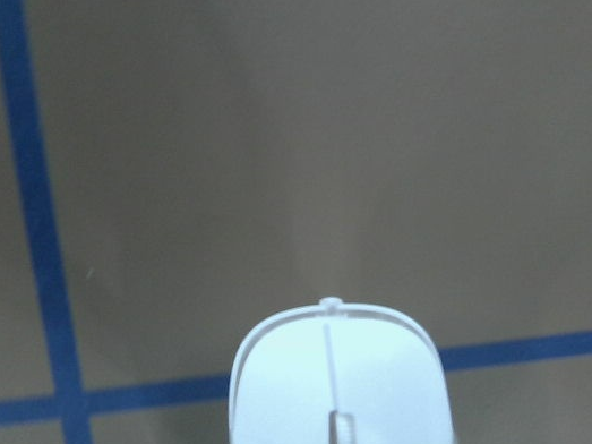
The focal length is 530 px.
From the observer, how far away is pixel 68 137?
181 mm

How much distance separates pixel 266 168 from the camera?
0.185 m

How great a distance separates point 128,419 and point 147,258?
62 mm

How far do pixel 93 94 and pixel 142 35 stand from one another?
0.026 m

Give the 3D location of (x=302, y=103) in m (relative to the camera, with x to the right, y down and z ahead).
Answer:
(0.002, -0.041, 0.183)

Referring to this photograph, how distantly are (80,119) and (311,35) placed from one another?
8.4cm

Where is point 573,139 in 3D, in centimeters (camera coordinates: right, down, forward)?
(10.2, -3.0, 19.1)

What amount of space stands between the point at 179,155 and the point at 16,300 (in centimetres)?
7.9

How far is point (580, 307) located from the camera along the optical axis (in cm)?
20.3

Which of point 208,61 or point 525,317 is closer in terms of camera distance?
point 208,61

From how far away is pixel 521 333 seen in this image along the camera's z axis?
0.203 metres

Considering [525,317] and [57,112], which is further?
[525,317]

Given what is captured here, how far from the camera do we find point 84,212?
0.608 ft

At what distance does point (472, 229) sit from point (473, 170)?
0.022 meters

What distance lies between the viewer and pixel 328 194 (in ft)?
0.617

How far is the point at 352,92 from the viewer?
183 millimetres

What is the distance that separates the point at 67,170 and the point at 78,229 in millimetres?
21

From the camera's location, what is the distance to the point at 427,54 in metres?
0.183

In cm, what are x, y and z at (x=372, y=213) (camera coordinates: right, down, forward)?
(2.8, -0.3, 19.0)

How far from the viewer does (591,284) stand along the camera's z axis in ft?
0.663

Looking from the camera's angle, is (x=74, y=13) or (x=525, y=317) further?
(x=525, y=317)
